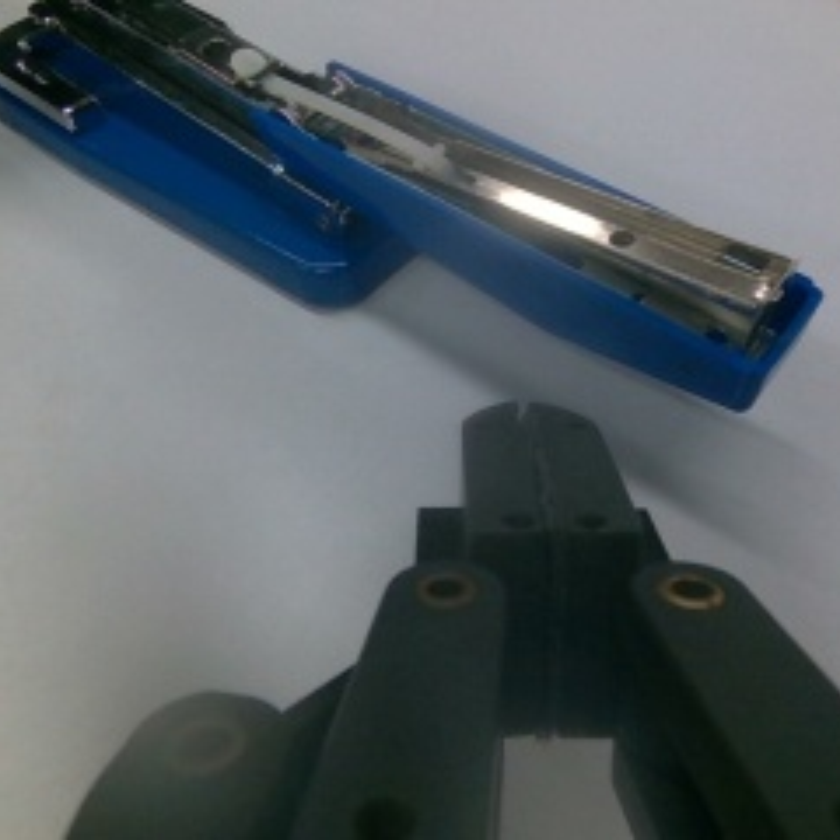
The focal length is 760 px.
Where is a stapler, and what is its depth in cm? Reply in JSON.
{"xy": [306, 166], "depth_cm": 15.7}
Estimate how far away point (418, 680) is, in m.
0.059
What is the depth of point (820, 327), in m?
0.165
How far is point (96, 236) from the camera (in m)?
0.179
